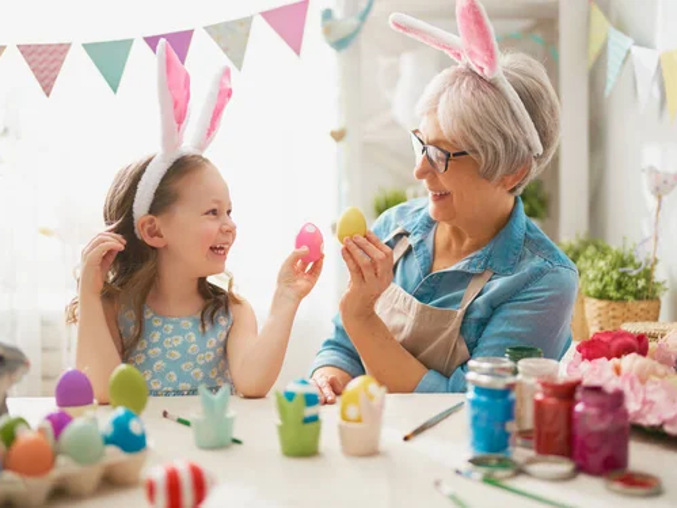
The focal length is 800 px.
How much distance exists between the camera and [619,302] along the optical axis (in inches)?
95.9

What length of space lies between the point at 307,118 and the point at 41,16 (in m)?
0.97

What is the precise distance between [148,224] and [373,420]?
0.71 meters

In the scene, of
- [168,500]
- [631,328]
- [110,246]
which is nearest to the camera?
[168,500]

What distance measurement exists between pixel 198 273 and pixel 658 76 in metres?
1.72

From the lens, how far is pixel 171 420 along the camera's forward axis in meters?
1.26

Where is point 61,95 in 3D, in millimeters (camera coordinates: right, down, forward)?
(-964, -551, 2814)

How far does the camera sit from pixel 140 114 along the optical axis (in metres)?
2.84

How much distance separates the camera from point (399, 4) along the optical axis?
2.89 meters

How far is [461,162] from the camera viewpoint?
1654 millimetres

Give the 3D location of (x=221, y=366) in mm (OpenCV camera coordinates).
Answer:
(-231, 222, 1593)

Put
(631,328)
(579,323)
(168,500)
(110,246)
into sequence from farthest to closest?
(579,323) → (631,328) → (110,246) → (168,500)

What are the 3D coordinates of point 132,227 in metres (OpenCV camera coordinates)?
(-0.42, -0.05, 1.63)

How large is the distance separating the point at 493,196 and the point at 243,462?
34.6 inches

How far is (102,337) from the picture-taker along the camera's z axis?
4.86ft

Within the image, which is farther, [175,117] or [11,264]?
[11,264]

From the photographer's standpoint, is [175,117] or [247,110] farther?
[247,110]

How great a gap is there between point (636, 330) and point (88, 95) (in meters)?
1.97

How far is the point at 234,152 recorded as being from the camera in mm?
2885

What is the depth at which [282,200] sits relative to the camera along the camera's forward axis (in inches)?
115

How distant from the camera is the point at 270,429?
121 cm

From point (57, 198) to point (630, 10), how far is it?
2.11m
